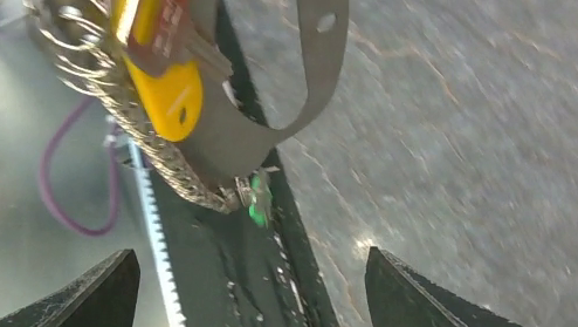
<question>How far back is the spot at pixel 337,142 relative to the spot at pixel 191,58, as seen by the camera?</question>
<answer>15.7 inches</answer>
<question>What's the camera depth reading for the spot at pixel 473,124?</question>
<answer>19.7 inches</answer>
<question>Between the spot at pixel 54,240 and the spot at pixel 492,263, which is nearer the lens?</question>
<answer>The spot at pixel 492,263</answer>
